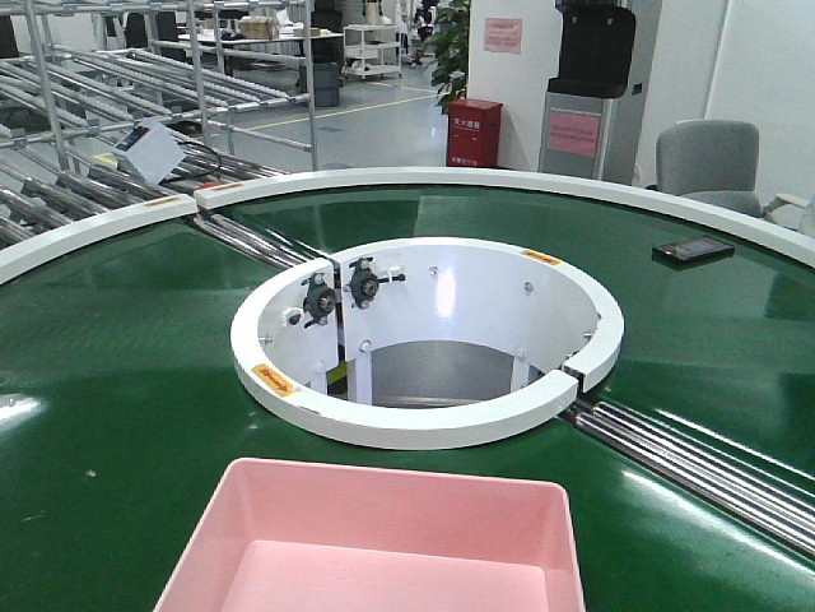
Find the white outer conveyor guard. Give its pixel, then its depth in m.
(17, 256), 1.218 m
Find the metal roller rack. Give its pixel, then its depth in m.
(196, 84), 2.395 m
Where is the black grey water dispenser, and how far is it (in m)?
(592, 126), 3.312 m
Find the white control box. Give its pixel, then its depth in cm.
(150, 152), 190.6 cm
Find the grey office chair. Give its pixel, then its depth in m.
(713, 162), 2.218 m
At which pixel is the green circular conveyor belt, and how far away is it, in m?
(125, 406), 0.869 m
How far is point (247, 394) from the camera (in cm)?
87.9
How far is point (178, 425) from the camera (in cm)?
83.7
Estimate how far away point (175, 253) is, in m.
1.360
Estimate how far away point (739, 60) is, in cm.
311.5
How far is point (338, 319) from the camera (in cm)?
124.8
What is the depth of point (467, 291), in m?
1.310
